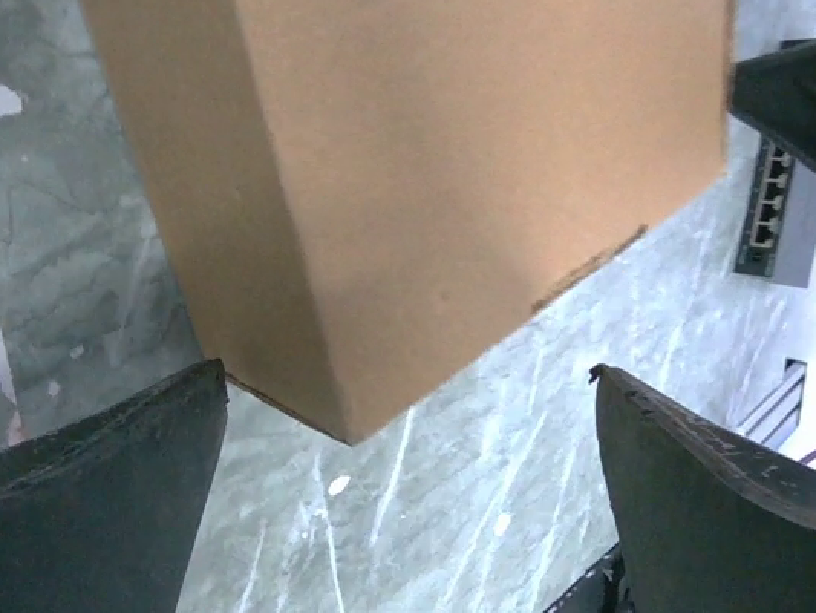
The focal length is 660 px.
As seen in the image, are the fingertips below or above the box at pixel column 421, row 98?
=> The fingertips appear below the box at pixel column 421, row 98 in the image.
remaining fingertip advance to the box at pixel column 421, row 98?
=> 1.2 inches or so.
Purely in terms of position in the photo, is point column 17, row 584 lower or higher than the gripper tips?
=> In the photo, point column 17, row 584 appears lower than the gripper tips.
